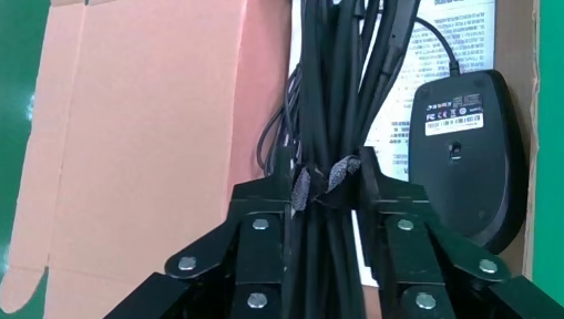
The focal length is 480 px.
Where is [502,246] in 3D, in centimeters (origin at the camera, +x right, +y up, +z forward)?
(10.5, -4.1, 22.5)

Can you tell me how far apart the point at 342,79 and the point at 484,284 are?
0.078m

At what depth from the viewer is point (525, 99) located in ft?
0.799

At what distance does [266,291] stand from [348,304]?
0.066 meters

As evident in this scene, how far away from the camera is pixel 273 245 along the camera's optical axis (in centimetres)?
11.2

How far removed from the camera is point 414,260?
104mm

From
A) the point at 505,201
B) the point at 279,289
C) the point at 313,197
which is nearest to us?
the point at 279,289

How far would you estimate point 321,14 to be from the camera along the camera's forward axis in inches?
6.20

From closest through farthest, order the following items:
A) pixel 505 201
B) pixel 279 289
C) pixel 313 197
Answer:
pixel 279 289
pixel 313 197
pixel 505 201

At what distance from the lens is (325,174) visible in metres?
0.154

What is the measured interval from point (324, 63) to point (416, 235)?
0.069 metres

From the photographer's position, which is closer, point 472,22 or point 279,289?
point 279,289

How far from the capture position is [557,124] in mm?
241

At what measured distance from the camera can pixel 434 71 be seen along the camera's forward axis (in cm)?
27.4

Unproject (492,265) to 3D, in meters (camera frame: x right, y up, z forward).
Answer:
(0.048, -0.024, 0.107)

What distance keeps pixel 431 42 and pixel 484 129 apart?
0.076m

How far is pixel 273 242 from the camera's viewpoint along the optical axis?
0.373 ft

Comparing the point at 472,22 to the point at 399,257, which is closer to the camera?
the point at 399,257

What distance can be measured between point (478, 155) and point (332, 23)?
0.362 ft

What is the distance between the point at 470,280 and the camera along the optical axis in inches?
4.11

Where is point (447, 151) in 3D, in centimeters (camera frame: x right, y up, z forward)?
(8.2, 0.4, 23.7)

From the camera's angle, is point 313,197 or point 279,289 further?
point 313,197

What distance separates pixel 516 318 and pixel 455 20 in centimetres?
21.7
